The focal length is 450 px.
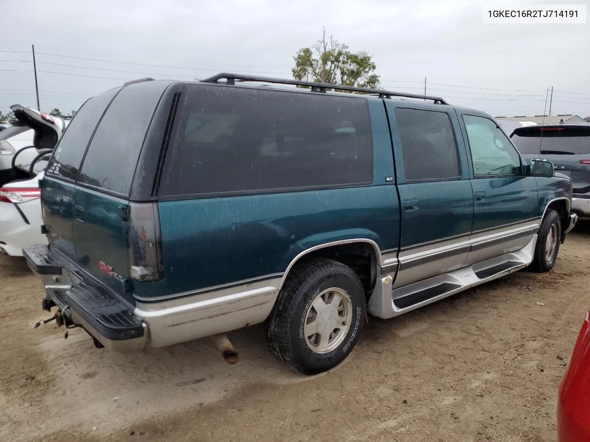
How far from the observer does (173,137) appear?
2.39 meters

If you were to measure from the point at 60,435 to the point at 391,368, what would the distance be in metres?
2.18

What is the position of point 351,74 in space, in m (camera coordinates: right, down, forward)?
(2.55, -6.68, 20.53)

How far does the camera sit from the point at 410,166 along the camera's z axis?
139 inches

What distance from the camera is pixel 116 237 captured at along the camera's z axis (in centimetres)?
241

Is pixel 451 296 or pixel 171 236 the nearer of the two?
pixel 171 236

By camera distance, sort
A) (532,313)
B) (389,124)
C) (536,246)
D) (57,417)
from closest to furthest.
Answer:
(57,417) → (389,124) → (532,313) → (536,246)

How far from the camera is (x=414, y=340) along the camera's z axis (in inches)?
148

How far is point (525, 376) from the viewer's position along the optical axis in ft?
10.5

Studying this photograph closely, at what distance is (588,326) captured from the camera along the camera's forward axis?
1.77 meters

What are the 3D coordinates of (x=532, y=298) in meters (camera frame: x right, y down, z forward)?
(2.50, 0.82, 4.76)

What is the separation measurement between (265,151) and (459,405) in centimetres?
202

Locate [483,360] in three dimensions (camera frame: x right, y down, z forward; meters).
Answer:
(1.44, 1.06, 3.43)

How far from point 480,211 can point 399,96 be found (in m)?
1.29

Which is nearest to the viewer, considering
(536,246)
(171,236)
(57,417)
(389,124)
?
(171,236)

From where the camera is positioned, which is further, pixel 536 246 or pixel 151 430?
pixel 536 246

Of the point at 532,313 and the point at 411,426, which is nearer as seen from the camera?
the point at 411,426

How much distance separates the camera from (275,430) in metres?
2.63

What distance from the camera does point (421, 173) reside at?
3619mm

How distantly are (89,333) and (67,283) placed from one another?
2.20ft

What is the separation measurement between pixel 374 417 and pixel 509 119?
26831 mm

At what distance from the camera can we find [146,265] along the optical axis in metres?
2.29

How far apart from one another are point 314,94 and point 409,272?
1588 mm
